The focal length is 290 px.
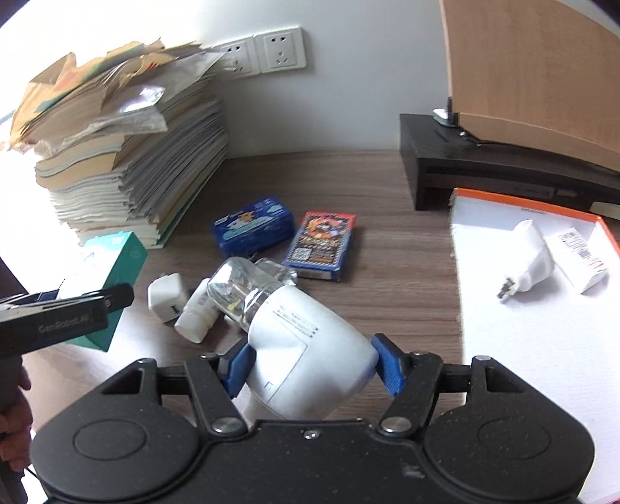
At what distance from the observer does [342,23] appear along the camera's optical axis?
1.153 feet

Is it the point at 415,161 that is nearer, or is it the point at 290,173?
the point at 415,161

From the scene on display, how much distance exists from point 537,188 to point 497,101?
151 millimetres

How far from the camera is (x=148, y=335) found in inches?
10.62

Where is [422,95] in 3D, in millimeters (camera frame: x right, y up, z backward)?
(195, 313, -418)

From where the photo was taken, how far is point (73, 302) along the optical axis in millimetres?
122

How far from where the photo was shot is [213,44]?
392 millimetres

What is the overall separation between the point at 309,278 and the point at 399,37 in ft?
1.416

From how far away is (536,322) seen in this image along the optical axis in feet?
0.704

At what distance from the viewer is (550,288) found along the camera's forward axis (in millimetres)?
235

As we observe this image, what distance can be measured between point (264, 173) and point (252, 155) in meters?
0.109

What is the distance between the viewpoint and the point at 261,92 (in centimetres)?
46.3

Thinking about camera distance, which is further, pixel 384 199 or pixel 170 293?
pixel 384 199

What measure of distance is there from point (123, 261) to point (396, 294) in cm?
24.6

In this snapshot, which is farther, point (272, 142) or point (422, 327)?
point (272, 142)

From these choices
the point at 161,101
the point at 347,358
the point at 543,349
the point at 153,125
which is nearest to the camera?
the point at 347,358

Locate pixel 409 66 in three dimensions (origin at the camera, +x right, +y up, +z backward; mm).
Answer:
(166, 353, -386)

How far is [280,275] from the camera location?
0.888 ft

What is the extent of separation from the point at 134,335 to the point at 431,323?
30.4cm

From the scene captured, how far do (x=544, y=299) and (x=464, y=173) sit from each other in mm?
202

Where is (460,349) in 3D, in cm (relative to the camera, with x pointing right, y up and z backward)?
(12.7, -6.6, -21.9)

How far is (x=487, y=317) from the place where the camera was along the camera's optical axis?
231mm

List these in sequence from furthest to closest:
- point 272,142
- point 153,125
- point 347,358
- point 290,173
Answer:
point 272,142 → point 290,173 → point 153,125 → point 347,358
